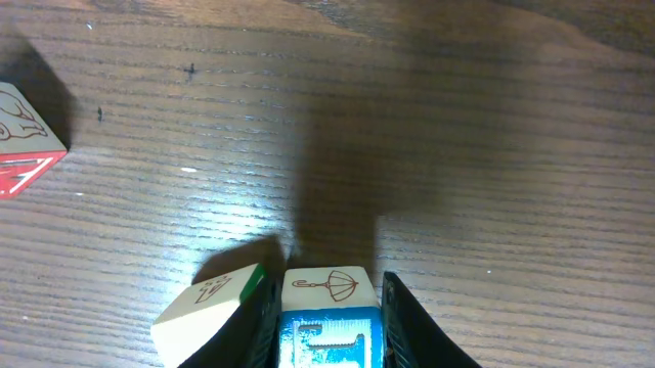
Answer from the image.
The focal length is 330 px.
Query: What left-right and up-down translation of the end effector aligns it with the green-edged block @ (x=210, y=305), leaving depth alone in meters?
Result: left 0.036 metres / down 0.008 metres
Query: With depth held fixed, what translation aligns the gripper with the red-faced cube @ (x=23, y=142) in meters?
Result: left 0.097 metres / up 0.039 metres
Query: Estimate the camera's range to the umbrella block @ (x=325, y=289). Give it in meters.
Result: 0.101 metres
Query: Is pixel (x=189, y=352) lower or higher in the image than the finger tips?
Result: lower
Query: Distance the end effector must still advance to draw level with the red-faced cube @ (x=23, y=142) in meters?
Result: 0.029 metres
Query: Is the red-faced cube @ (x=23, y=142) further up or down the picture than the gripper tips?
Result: up
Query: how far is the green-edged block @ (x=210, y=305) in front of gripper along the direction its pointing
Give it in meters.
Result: 0.007 metres
